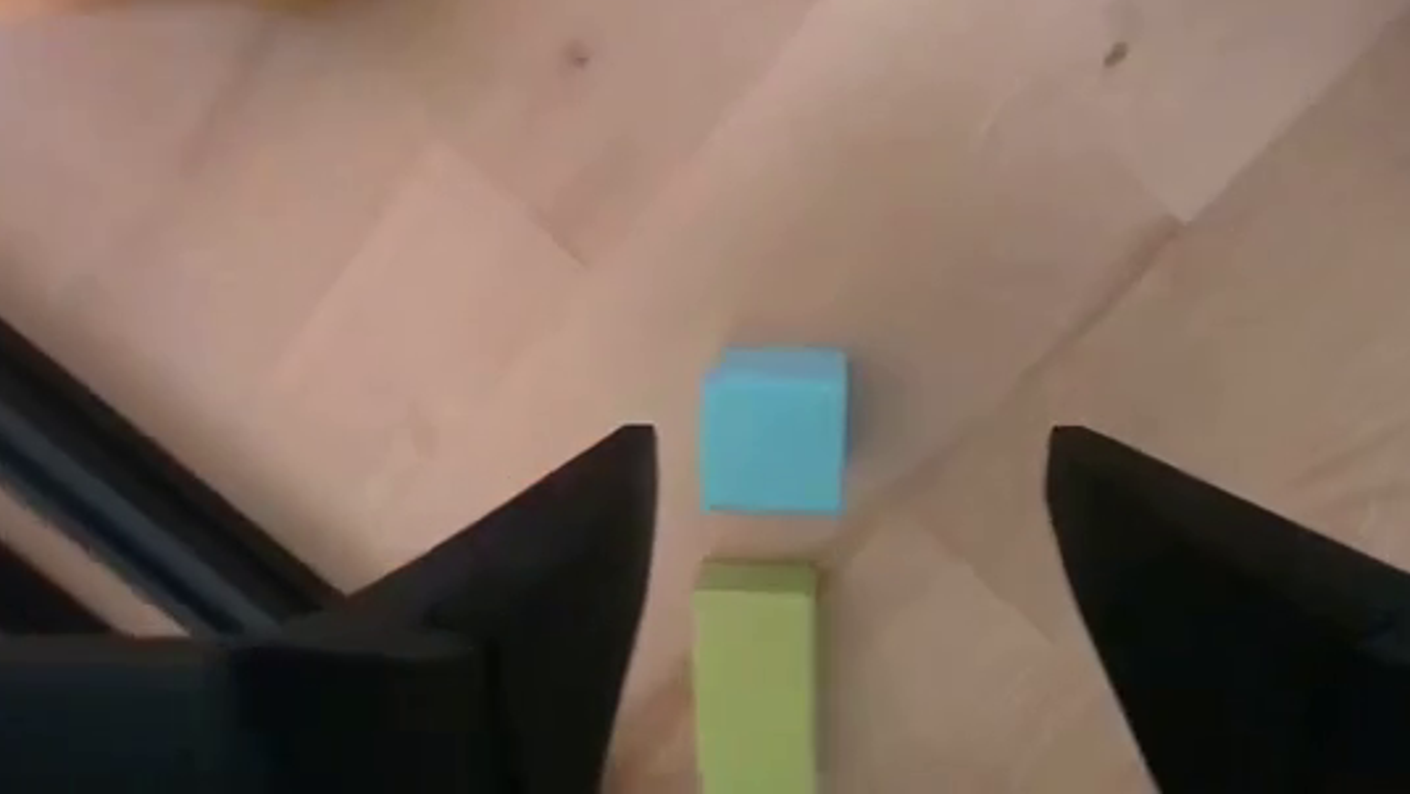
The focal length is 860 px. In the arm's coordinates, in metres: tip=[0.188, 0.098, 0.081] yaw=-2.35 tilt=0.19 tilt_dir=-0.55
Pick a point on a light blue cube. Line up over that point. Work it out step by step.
Light blue cube: pixel (777, 427)
Where the gripper would land: (834, 364)
Error right in the image ≈ -0.011 m
Error up in the image ≈ -0.011 m
Image right, in the arm's axes = (cos(yaw), sin(yaw)) = (cos(-2.35), sin(-2.35)) = (-0.703, -0.711)
Image up, in the arm's axes = (-sin(yaw), cos(yaw)) = (0.711, -0.703)
Move = error right · image right + error up · image up = -0.011 · (-0.703, -0.711) + (-0.011) · (0.711, -0.703) = (0.000, 0.016) m
Target = tip + move = (0.188, 0.098) + (0.000, 0.016) = (0.188, 0.114) m
Distance to move = √(0.000² + 0.016²) = 0.016 m
Lined up already (within 0.02 m)? 0.016 < 0.02, so yes
